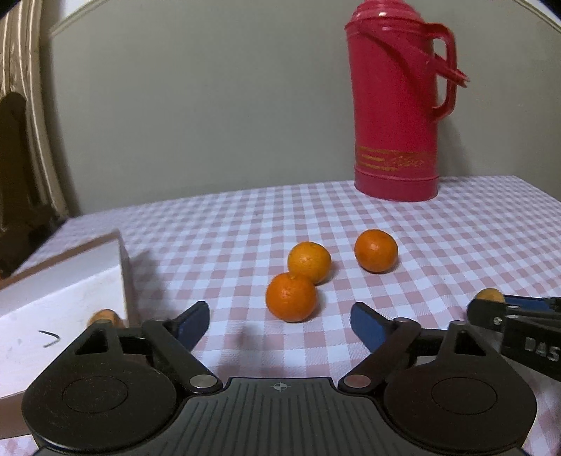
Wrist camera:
[request] What's the as-the-crow-flies distance from the bright orange mandarin @ (291, 298) to the box @ (100, 262)? In centimeters, please. Digits only.
[reply] 24.9
[request] Quick check: width of the bright orange mandarin @ (291, 298)? In centimeters, please. Digits only.
[reply] 3.8
[request] Let me know the depth of the bright orange mandarin @ (291, 298). In centimeters, please. Digits only.
[reply] 18.2
